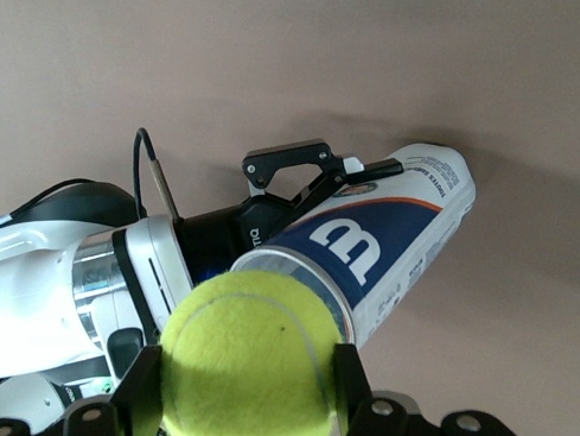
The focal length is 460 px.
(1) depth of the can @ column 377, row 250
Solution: About 233 mm.
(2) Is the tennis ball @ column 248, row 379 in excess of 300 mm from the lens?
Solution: No.
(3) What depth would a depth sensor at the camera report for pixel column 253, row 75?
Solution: About 436 mm.
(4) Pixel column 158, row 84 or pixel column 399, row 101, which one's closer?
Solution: Pixel column 399, row 101.
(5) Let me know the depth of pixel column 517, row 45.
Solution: About 301 mm.
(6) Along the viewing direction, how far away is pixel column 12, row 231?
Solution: About 376 mm.
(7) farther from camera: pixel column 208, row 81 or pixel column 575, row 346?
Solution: Pixel column 208, row 81.
